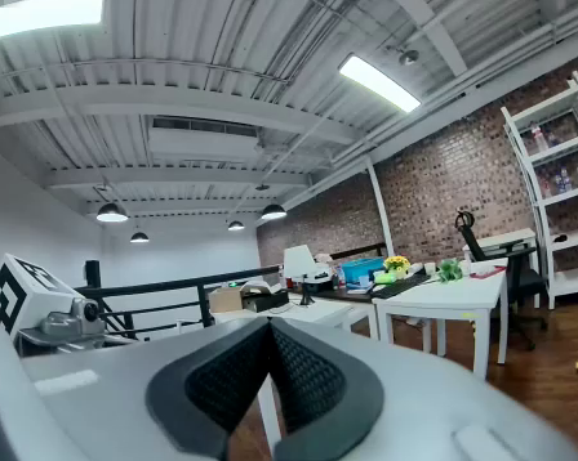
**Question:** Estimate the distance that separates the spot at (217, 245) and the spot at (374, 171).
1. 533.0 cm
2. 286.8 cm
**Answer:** 1

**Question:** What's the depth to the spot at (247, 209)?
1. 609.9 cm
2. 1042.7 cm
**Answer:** 1

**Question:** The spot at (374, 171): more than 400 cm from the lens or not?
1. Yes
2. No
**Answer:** 2

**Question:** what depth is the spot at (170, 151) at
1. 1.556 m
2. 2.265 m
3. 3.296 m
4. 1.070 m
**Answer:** 2

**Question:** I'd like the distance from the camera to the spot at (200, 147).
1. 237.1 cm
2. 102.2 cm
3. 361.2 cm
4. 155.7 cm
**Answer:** 1

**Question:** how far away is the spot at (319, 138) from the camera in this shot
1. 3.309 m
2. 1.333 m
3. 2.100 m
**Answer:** 1

